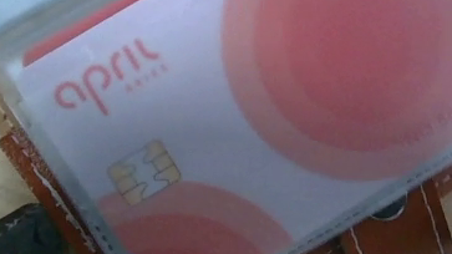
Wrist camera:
Someone sees this photo directly on a screen. Which half, left or right, should they look at to find the red-and-white card at (x=336, y=50)?
Right.
Which half, bottom or top, does the red-and-white card at (x=336, y=50) occupy after the frame is given a three-quarter turn clockwise?
Top.
